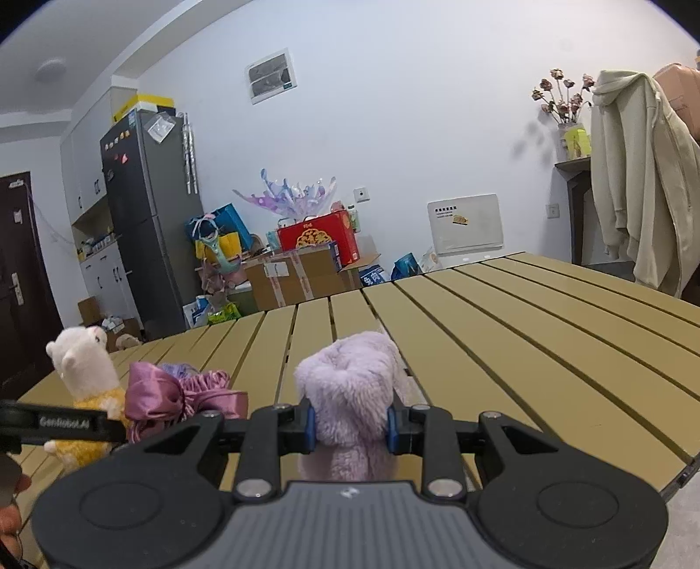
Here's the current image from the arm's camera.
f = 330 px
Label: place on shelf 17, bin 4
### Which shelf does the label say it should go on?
It should go on shelf 17.

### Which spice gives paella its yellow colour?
Saffron

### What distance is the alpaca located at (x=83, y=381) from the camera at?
approximately 0.21 metres

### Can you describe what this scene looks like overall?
A gripper is holding something soft and fluffy over a large tan slatted table in a room with pale walls. Boxes, bags and other colourful items are piled at the far side of the table, with a fridge and a dark door to the left. On the right, a light-coloured jacket hangs near a vase of dried-looking flowers.

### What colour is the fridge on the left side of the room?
The fridge is dark grey.

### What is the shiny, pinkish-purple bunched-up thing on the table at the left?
A piece of satiny fabric

